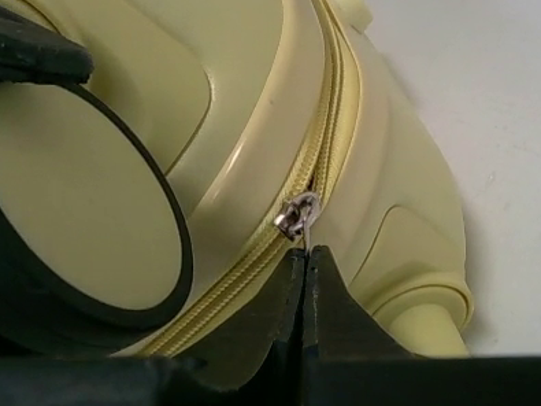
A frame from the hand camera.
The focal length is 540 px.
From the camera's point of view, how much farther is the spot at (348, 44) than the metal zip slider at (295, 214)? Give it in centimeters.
2.2
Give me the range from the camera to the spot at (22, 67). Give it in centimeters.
9.3
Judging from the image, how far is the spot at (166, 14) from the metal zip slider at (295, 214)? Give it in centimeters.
6.1
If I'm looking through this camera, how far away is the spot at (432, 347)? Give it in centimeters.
18.5
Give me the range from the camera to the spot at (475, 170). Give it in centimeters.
27.0
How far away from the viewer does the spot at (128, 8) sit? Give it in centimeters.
13.6
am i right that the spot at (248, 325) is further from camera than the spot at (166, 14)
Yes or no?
no
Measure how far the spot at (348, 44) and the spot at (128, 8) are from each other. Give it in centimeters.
6.8
